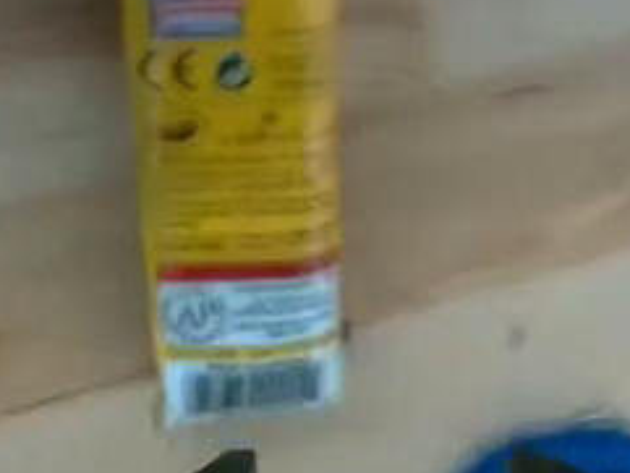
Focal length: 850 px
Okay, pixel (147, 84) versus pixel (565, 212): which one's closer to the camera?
pixel (147, 84)
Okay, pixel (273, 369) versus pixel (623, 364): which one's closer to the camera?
pixel (273, 369)
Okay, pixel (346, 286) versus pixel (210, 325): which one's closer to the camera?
pixel (210, 325)
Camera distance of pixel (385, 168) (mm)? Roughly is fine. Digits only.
161
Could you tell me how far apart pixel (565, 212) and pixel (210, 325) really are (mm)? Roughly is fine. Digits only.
77
